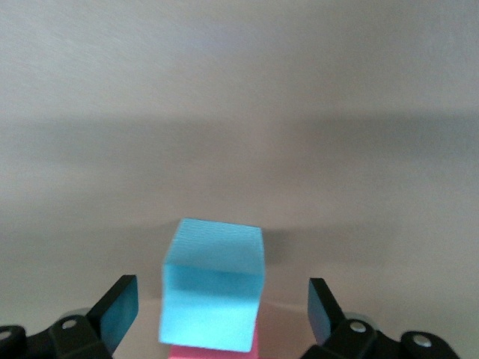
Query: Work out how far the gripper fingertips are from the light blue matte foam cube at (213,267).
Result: About 0.6in from the light blue matte foam cube at (213,267).
